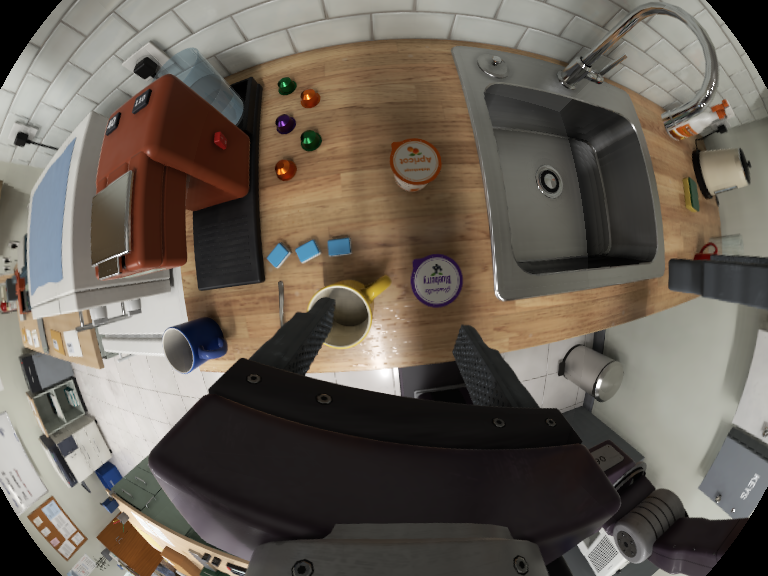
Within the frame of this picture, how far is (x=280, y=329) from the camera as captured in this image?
117 millimetres

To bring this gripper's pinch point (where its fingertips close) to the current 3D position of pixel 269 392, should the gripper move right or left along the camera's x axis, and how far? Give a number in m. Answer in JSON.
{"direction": "left", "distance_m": 0.039}

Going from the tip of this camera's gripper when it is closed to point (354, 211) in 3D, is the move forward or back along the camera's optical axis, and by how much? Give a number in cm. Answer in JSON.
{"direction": "forward", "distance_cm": 20.2}

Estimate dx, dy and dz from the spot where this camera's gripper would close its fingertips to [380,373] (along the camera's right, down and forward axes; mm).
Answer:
(-28, 436, 1179)

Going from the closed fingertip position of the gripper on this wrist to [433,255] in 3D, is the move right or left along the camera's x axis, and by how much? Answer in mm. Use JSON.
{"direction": "right", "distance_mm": 54}

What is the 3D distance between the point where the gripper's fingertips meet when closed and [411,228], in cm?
23.8

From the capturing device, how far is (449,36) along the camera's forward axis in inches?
13.06

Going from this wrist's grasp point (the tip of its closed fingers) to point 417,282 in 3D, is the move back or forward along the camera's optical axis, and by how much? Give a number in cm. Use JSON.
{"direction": "forward", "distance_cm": 14.5}

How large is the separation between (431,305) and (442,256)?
6.4 cm

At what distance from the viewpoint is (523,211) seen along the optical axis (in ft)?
1.79

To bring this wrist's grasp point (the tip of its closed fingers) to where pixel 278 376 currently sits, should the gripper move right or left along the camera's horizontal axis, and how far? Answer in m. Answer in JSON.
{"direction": "left", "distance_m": 0.039}

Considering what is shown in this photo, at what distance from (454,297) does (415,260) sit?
0.07m

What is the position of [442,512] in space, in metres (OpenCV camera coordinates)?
(0.011, 0.041, 0.035)

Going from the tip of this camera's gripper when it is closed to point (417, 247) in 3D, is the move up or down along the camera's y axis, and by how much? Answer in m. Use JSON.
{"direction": "up", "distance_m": 0.090}

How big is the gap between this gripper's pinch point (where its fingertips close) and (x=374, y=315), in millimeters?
220

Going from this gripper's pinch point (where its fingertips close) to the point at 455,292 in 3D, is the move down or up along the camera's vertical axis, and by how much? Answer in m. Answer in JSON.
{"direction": "up", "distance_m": 0.022}

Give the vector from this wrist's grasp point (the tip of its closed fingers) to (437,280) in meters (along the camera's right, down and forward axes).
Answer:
(0.060, -0.038, 0.144)

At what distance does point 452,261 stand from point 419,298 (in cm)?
6.4

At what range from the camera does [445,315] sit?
1.315 feet

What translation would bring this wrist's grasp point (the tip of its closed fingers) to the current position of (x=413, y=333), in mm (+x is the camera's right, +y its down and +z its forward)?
(38, 43, 221)
